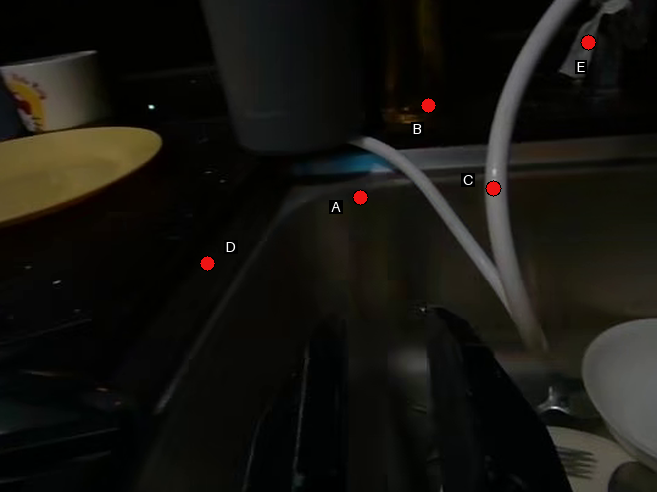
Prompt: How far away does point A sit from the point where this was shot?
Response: 37.1 centimeters.

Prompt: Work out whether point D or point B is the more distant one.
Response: Point B.

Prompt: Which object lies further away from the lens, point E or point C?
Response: Point E.

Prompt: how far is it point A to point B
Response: 10.2 centimeters.

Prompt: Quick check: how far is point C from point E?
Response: 20.3 centimeters.

